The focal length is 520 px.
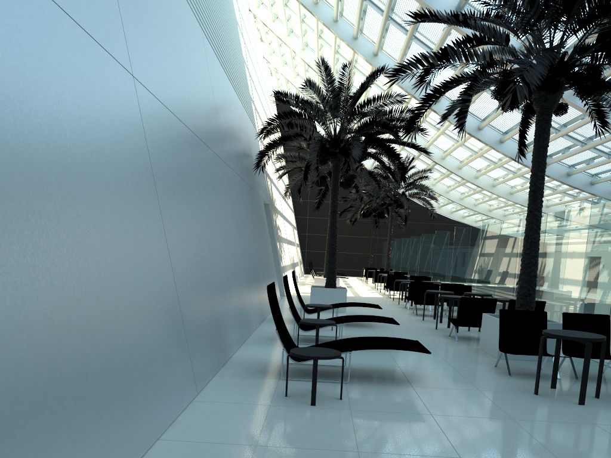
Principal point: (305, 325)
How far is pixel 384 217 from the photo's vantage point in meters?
35.1

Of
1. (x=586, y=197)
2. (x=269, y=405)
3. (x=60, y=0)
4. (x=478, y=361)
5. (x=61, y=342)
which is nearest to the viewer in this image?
(x=61, y=342)

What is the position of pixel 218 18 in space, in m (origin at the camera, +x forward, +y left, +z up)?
(12.58, 2.11, 7.44)

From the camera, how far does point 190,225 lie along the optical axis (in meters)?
6.45

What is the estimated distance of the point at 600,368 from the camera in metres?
6.25

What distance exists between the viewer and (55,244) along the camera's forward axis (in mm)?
3102

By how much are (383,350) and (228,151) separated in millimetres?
5278

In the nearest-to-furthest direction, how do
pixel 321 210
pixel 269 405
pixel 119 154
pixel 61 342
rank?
pixel 61 342 → pixel 119 154 → pixel 269 405 → pixel 321 210

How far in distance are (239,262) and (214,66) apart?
428 centimetres

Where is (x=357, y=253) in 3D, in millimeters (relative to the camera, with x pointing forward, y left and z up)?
(38935, -3908, 5392)

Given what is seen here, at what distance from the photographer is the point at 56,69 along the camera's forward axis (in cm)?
349

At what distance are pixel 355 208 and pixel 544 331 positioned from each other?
29499 millimetres

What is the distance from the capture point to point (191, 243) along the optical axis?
638 centimetres

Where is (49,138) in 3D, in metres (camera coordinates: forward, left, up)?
(3.24, 1.59, 1.17)

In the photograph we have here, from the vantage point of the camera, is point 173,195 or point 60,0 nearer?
point 60,0

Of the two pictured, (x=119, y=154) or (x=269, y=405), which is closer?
(x=119, y=154)

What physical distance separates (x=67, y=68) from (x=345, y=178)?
17.5m

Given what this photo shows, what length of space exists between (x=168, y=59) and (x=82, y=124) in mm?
3604

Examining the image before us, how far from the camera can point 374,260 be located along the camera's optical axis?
3895 centimetres

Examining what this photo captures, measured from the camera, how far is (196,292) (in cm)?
620

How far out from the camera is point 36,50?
128 inches

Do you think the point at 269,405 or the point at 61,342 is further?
the point at 269,405

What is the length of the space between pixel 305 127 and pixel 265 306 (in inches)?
191
